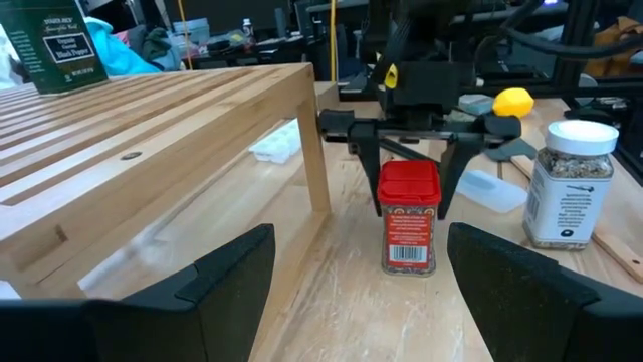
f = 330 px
The answer for where the red boxy container at (409,194) is vertically in the image relative to the white lid at (577,137) is down.
Carrying the white lid at (577,137) to the red boxy container at (409,194) means a horizontal move to the left in the frame.
